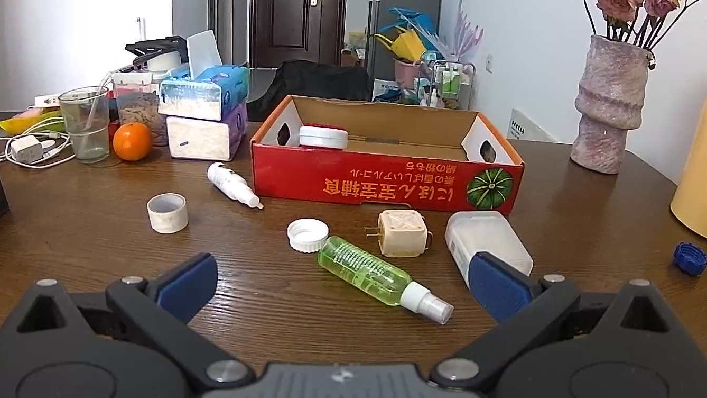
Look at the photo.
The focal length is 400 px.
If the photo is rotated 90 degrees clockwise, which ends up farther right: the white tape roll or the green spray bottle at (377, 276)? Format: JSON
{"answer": "the white tape roll"}
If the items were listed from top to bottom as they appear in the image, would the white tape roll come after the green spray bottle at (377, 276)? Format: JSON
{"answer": "no"}
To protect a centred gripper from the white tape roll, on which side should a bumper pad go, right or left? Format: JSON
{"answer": "left"}
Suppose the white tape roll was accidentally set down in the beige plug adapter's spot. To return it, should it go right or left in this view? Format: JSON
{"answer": "left"}
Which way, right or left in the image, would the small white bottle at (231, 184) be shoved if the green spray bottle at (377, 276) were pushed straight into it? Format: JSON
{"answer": "left"}
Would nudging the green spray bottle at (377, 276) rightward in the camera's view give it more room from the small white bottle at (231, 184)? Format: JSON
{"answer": "yes"}
